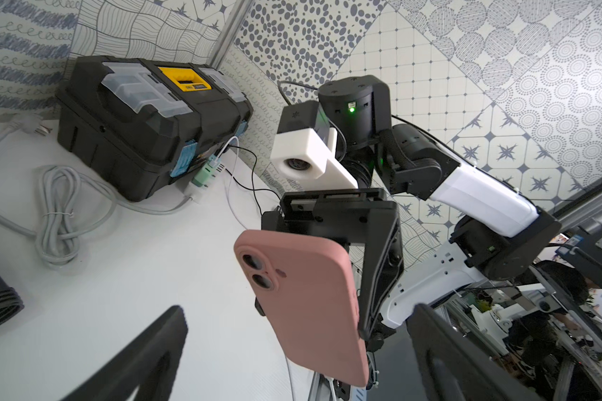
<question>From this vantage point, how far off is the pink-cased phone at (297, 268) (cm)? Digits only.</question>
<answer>14.0</answer>
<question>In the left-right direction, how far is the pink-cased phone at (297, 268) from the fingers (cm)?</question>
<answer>left by 0.1</answer>
